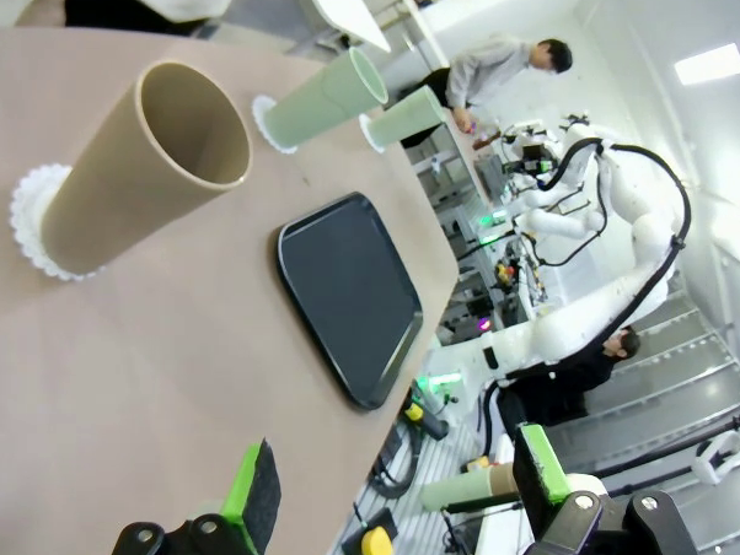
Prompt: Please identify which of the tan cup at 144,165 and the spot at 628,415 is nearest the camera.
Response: The tan cup at 144,165

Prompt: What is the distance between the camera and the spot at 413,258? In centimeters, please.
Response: Roughly 90.9 cm

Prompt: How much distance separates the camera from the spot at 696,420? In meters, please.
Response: Roughly 2.888 m

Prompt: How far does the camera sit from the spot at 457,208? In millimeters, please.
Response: Roughly 2562 mm

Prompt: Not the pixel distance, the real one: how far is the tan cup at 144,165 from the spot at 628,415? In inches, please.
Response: Roughly 167.5 in

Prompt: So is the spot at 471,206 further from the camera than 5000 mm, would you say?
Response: No

